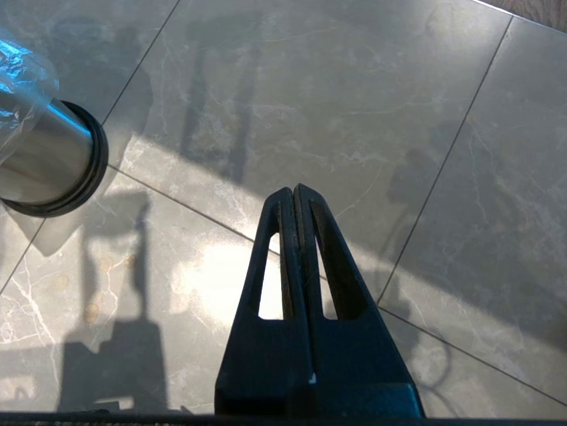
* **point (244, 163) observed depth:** 26.5 in
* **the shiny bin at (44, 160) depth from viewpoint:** 21.6 in
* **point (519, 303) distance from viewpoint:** 24.3 in
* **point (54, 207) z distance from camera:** 25.4 in
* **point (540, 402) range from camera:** 23.3 in
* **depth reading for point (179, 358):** 24.3 in
